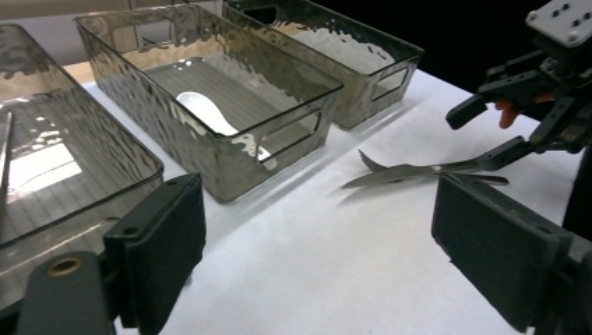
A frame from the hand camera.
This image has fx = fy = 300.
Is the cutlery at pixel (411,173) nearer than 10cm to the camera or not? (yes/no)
no
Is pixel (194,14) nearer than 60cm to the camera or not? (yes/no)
yes
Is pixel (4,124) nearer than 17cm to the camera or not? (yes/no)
no
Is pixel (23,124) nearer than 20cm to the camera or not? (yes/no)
no
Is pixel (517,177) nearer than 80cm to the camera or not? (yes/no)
yes
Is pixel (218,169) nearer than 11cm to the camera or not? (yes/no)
no
